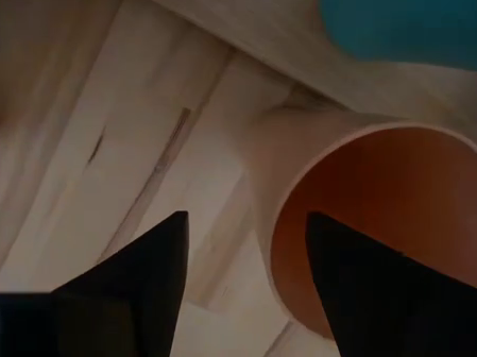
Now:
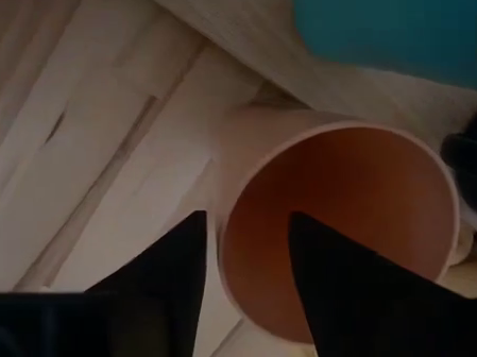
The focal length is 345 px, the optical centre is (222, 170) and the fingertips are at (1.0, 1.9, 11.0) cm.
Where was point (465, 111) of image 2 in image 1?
out of view
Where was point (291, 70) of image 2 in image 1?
[324, 71]
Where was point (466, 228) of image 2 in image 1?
out of view
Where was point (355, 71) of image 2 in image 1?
[389, 66]
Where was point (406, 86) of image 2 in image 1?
[444, 77]
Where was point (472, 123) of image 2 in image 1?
out of view
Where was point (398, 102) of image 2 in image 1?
[437, 94]
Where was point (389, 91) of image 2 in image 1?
[426, 84]
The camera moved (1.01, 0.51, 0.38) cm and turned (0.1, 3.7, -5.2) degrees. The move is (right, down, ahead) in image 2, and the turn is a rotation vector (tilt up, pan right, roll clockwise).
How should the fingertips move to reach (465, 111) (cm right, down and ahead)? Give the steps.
In image 1: out of view, so can't triangulate
Depth ≈ 19.4 cm
Right of the camera ≈ 13.9 cm
Down from the camera ≈ -3.4 cm
Offset = (right, down, depth) - fingertips = (13.9, -3.4, 19.4) - (1.0, 1.9, 11.0) = (12.9, -5.3, 8.4) cm
Between the fingers? no
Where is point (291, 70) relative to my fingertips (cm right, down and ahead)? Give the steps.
In image 1: (324, 71)
Lens distortion: small
With the camera's turn undone = (324, 71) rotated by (-0.1, -3.7, 5.2) degrees = (308, 82)
Parallax in x = 308 - 291 = 17 px
Pixels from centre = 308 - 222 = 86 px
Depth = (focal length * move right - pixels from centre * move ahead) / parallax = (345 * 1.01 - 86 * 0.38) / 17 = (348.45 - 32.68) / 17 = 315.77 / 17 = 18.6 cm
Right of the camera = (x - centre x) * depth / focal length = (291 - 222) * 18.6 / 345 = 3.7 cm
Down from the camera = (y - centre y) * depth / focal length = (70 - 170) * 18.6 / 345 = -5.4 cm
Offset = (right, down, depth) - fingertips = (3.7, -5.4, 18.6) - (1.0, 1.9, 11.0) = (2.7, -7.3, 7.6) cm
Between the fingers? no
